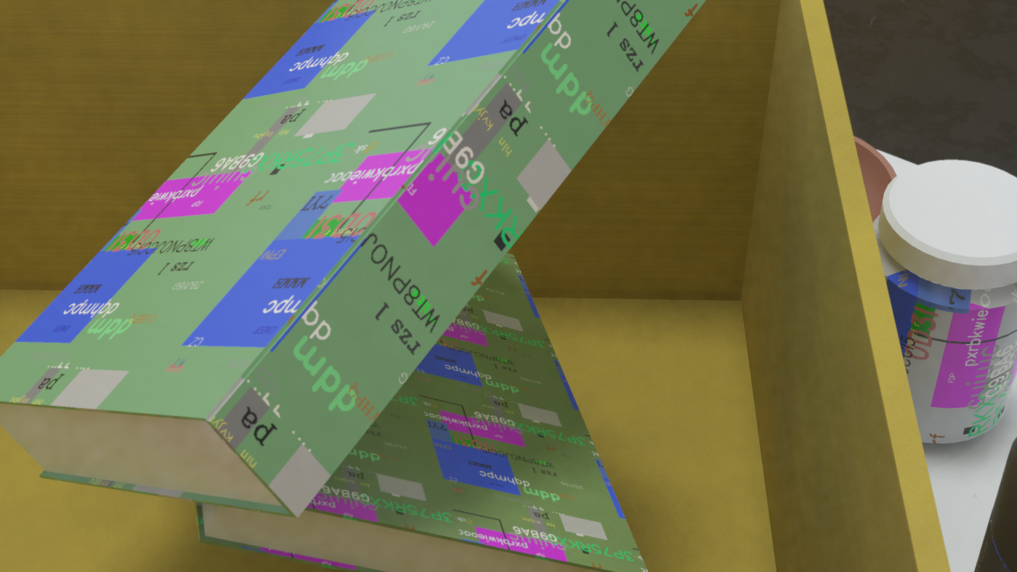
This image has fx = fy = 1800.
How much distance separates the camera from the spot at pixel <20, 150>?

Approx. 68.6 centimeters.

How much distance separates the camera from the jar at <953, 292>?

Approx. 62.8 centimeters.

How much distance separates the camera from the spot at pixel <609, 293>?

Approx. 73.3 centimeters.

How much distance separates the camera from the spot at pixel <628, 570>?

Approx. 50.5 centimeters.

